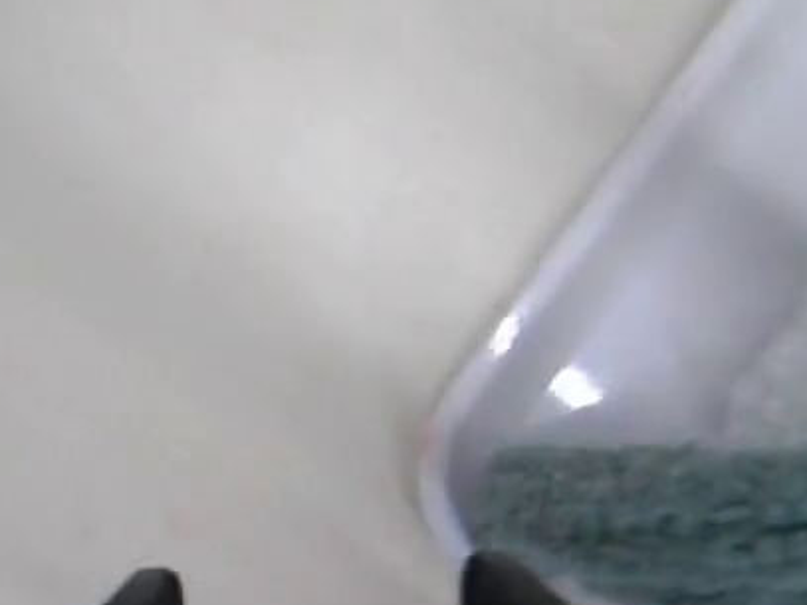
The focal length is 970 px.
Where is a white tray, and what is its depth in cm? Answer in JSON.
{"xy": [776, 155], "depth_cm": 22.6}
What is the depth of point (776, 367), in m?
0.226
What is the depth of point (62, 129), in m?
0.254
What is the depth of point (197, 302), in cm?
25.0
